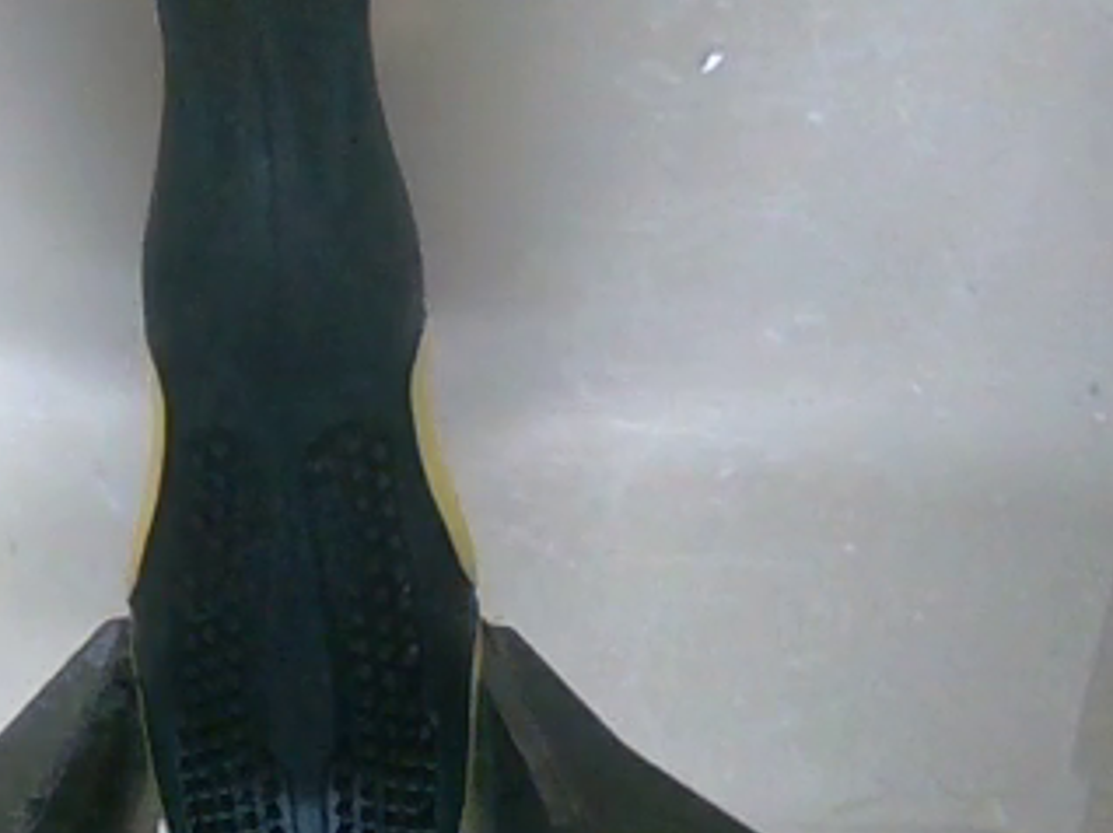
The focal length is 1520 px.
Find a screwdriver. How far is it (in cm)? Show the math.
Location: (302, 554)
Opposite edges: (145, 317), (421, 311)
Span in the image = √((421 − 145)² + (317 − 311)²) = 276 px
Actual span ≈ 2.2 cm
Distance = focal length × actual span / span in the image = 1520 × 2.2 / 276 = 12.1 cm
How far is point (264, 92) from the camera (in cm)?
11.0
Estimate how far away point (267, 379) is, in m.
0.116
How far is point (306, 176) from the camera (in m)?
0.112
